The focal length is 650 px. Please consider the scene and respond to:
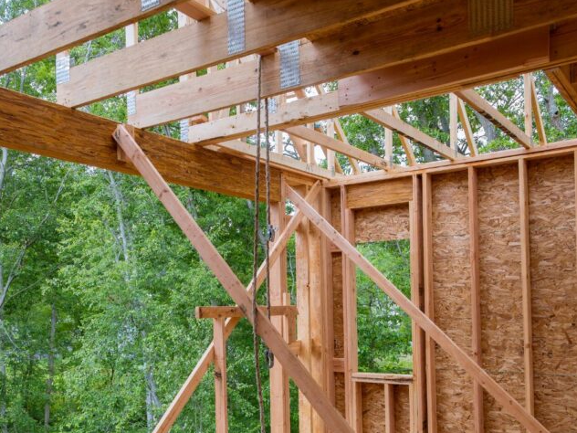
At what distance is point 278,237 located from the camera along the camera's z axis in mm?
6176

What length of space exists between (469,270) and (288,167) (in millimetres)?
1994

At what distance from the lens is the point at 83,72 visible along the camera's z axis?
3.98 metres

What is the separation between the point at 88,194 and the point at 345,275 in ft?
24.5

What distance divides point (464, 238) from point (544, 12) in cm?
361

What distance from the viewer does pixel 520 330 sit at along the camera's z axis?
6.02 metres

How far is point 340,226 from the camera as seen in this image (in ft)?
23.4

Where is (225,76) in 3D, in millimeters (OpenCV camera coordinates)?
(-402, -897, 4112)

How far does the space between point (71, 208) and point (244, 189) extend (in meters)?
7.04

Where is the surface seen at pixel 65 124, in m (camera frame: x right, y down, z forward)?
(-1.46, -0.60, 4.12)

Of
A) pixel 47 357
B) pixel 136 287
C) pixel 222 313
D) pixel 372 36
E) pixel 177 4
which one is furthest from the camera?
pixel 47 357

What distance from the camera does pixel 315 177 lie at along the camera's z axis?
6.95 metres

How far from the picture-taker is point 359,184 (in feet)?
23.0

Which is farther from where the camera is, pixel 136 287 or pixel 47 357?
pixel 47 357

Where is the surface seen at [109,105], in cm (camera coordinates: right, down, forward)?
(-323, -200, 1140)

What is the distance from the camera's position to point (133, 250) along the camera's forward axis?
10.9 m

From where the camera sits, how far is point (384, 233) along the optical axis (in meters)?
6.98

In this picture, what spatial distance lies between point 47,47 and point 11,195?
10.3 meters

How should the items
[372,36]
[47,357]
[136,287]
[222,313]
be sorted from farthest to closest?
[47,357], [136,287], [222,313], [372,36]

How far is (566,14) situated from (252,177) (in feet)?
11.5

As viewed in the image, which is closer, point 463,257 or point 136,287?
point 463,257

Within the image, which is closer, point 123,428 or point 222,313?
point 222,313

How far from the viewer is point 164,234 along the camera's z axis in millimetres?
11266
